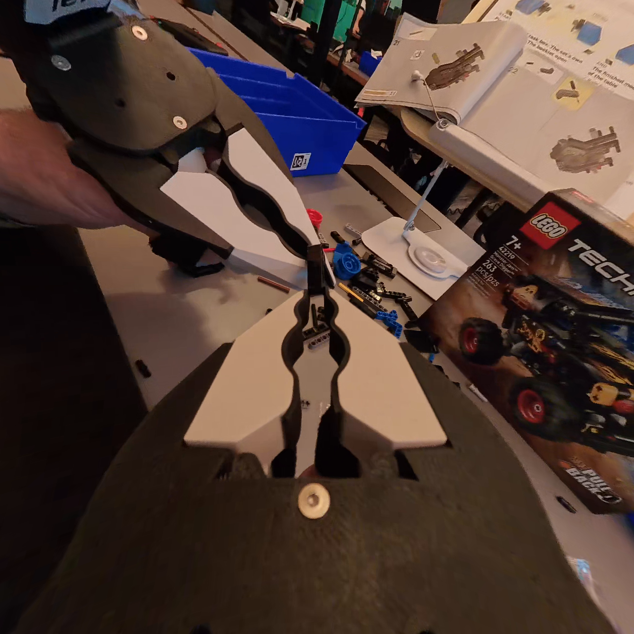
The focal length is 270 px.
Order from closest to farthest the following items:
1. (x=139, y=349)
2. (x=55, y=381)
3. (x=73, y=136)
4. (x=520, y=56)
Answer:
1. (x=73, y=136)
2. (x=55, y=381)
3. (x=139, y=349)
4. (x=520, y=56)

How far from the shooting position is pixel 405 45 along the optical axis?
1.240 ft

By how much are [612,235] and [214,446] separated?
30.5 centimetres

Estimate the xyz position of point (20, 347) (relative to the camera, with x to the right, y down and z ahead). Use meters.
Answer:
(-0.199, 0.021, 0.179)

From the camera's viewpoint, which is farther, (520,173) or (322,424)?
(520,173)

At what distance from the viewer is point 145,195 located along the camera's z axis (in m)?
0.119

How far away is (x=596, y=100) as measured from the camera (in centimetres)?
30.3

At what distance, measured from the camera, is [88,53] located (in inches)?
4.44

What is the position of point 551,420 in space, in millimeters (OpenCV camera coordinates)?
(240, 106, 272)

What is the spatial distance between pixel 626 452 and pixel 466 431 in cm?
30.4

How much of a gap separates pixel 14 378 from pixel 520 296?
40.6cm

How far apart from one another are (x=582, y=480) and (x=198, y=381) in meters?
0.385

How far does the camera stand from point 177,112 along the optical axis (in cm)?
12.8

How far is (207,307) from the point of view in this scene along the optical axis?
26.9 centimetres

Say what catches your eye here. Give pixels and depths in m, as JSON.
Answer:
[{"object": "white stand", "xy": [411, 250], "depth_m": 0.462}, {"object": "open instruction booklet", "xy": [480, 79], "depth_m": 0.312}]

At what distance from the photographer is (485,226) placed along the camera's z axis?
1.316 meters

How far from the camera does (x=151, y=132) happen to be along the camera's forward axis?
121mm

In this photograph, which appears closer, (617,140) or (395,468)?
(395,468)
